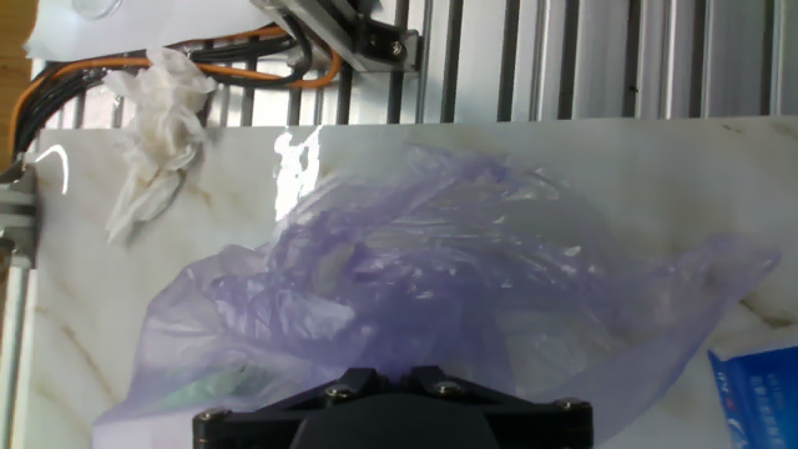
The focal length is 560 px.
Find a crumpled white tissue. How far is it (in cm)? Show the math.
Location: (157, 137)
Edges: (159, 49), (161, 212)
Apparent size = √((161 − 159)² + (212 − 49)²) = 163 px
Actual size ≈ 12.6 cm
Depth = focal length × actual size ÷ apparent size = 560 × 12.6 ÷ 163 = 43.3 cm
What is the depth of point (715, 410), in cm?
33.9
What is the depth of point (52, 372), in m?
0.466
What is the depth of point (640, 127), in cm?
36.1
